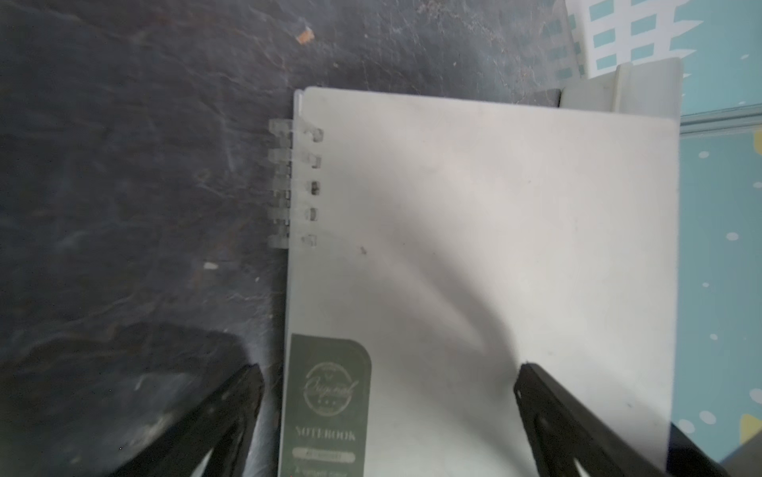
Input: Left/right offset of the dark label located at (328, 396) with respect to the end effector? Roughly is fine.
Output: Probably 2 cm left.
